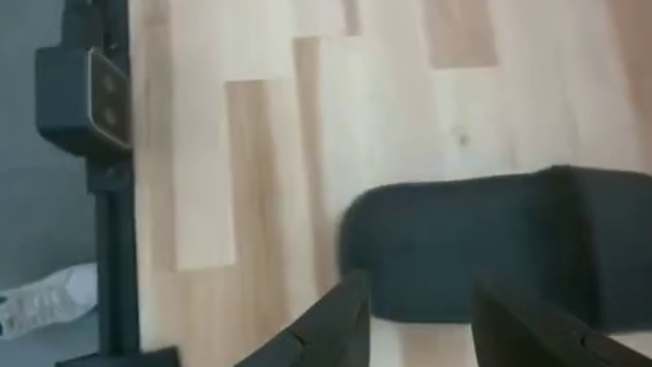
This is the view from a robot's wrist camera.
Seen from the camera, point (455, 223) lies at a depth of 25.9cm.
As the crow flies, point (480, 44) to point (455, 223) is 13.2cm.
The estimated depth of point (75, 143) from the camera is 25.8cm.
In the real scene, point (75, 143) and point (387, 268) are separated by 17.3cm, point to point.
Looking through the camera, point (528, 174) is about 26.9cm away.
